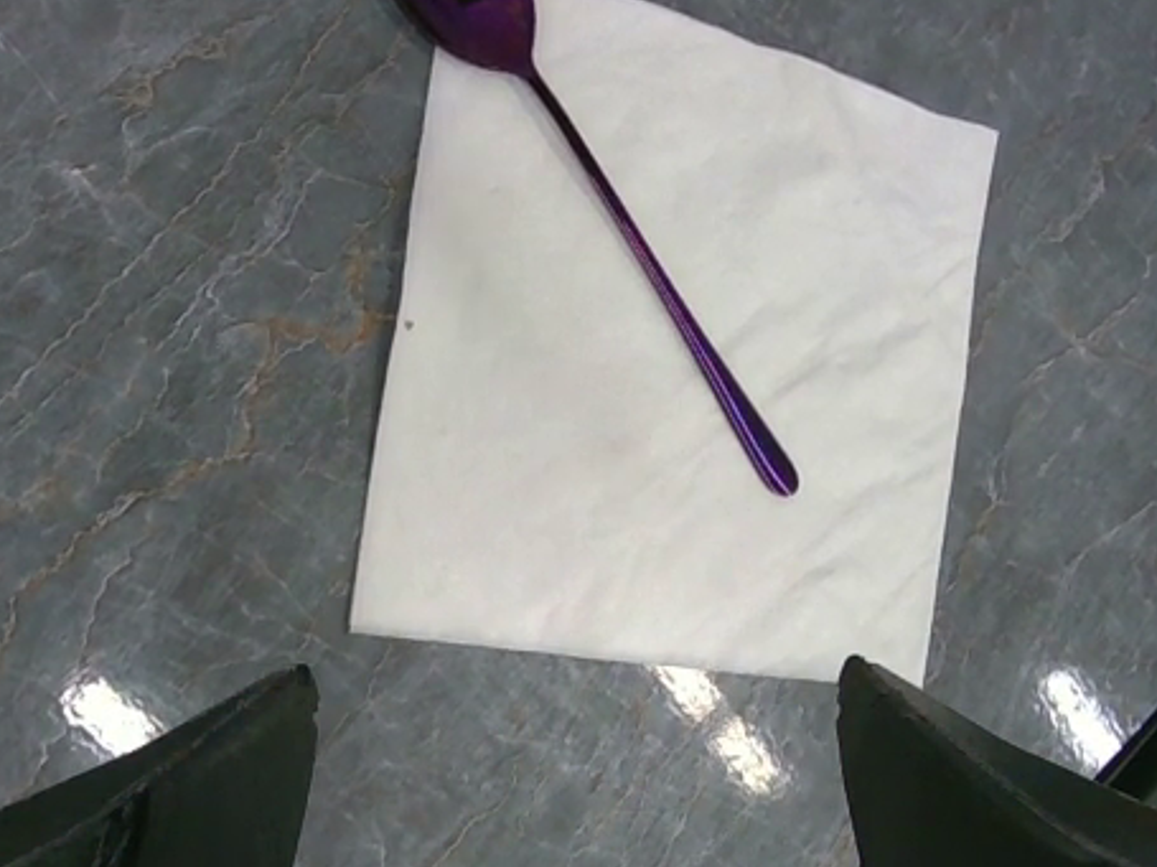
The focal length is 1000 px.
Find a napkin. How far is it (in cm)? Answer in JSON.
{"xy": [565, 499], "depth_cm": 30.9}
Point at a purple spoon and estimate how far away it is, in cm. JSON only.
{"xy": [471, 1], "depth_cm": 27.8}
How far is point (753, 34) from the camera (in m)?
0.33
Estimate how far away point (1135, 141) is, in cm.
38.1
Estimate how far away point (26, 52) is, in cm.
25.7
